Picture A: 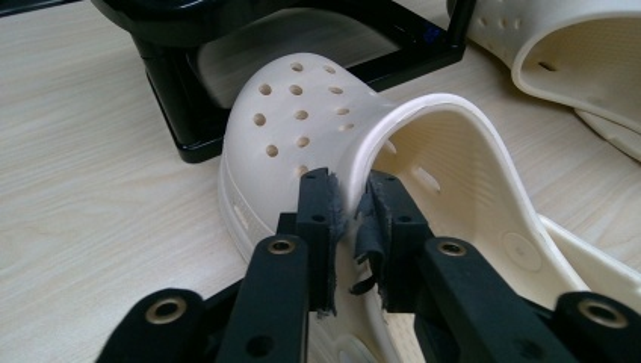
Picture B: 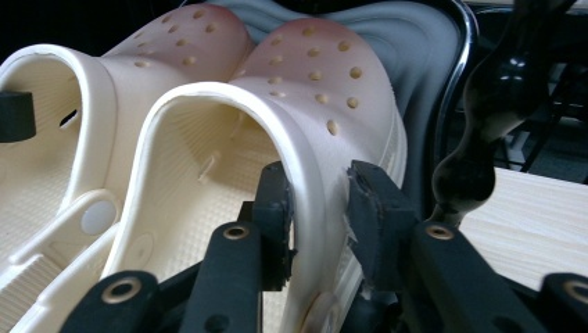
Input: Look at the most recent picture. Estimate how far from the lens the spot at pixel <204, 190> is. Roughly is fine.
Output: 18 cm, roughly.
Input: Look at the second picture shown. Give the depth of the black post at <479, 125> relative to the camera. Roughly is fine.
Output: The depth is 7 cm.
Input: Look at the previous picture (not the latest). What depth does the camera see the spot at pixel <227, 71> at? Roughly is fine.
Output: 30 cm.
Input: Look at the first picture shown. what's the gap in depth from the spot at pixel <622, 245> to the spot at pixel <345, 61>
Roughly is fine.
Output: 12 cm, approximately.
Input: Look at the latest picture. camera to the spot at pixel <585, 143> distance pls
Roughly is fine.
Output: Estimated at 161 cm.
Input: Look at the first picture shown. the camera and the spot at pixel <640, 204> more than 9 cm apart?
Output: yes
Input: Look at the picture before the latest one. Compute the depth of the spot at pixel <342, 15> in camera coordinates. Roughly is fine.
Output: About 37 cm from the camera.
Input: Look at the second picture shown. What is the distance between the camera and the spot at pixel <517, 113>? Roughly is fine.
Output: Somewhere near 7 cm.
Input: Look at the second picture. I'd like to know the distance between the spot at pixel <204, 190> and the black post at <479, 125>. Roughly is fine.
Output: 15 cm
